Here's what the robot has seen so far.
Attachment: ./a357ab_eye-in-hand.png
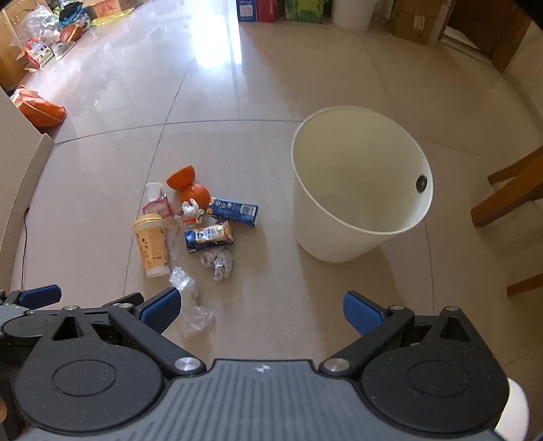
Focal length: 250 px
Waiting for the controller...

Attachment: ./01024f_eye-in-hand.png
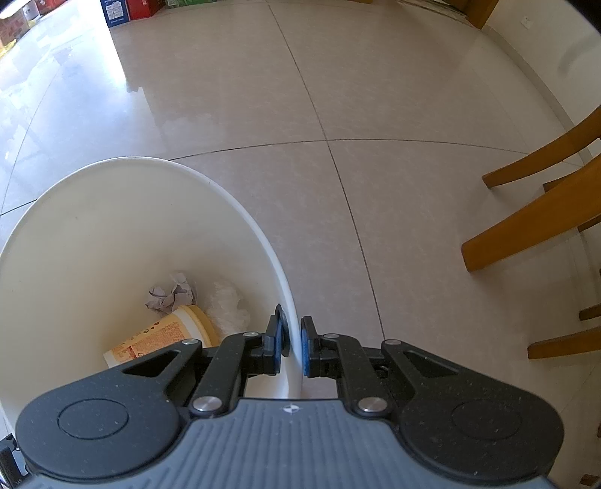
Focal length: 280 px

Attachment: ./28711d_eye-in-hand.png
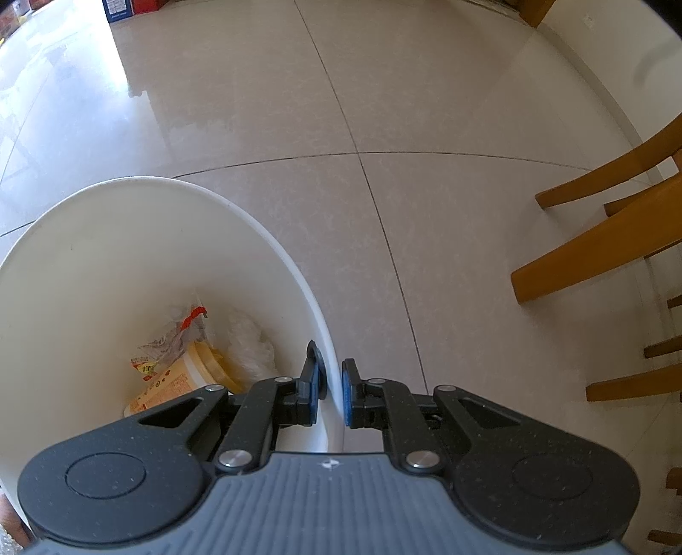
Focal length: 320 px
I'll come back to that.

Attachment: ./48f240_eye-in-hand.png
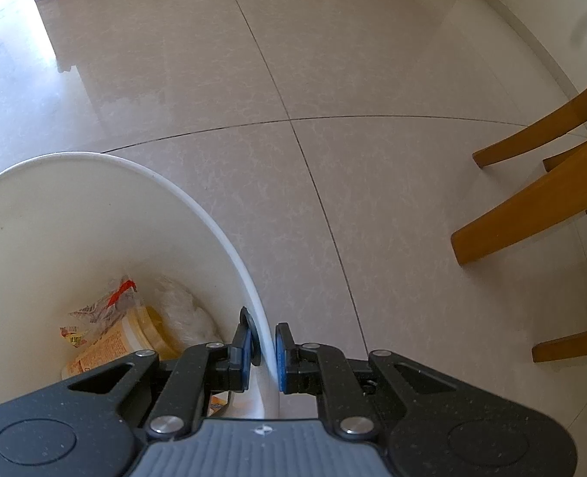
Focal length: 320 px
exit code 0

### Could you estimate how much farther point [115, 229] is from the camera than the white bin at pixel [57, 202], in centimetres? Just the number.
3.3

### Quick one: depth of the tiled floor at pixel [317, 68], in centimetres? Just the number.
58.9

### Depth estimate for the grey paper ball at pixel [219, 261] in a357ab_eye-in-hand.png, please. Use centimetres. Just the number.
54.5

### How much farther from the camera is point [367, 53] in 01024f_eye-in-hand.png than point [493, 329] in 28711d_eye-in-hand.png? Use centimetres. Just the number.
20.3

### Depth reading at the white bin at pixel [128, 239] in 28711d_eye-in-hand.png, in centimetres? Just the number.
15.8

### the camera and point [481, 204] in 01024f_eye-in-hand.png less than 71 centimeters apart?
Yes

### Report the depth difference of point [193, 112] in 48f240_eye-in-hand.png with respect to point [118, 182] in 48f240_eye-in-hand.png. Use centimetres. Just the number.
34.2

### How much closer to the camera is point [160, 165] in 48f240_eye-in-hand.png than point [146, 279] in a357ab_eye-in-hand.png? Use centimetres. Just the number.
12.3

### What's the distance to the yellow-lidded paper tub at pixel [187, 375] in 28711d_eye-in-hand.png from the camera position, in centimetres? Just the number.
25.4

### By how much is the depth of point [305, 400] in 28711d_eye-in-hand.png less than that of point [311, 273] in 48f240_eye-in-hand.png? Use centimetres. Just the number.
33.7

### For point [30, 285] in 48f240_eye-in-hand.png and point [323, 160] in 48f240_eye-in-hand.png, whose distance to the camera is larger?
point [323, 160] in 48f240_eye-in-hand.png

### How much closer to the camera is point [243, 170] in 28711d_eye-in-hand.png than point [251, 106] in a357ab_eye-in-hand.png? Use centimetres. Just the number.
29.6

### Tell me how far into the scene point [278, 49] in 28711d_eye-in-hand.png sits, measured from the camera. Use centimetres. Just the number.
56.5

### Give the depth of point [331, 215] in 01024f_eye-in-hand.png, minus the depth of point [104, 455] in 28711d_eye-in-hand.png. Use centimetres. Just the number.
42.1

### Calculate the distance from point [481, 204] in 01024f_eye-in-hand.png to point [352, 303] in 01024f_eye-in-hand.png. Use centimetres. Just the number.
41.2

